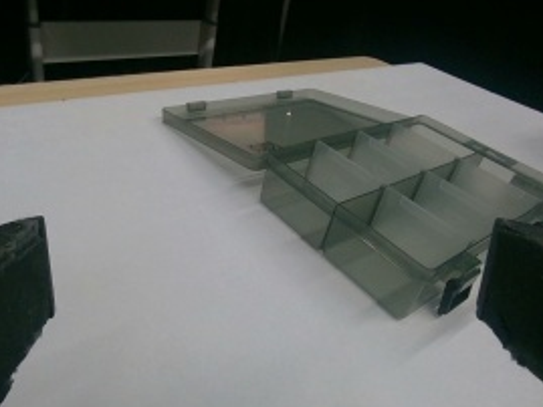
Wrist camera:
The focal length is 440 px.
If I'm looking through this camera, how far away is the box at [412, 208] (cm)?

The box at [412, 208] sits about 28.5 cm away.

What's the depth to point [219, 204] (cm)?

Somewhere near 31.3 cm.

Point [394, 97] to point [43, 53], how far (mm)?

Looks like 1489 mm.

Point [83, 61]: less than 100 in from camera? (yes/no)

yes

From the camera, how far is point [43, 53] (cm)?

Close to 157.7 cm.

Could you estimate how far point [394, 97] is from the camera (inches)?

Somewhere near 23.1 in.

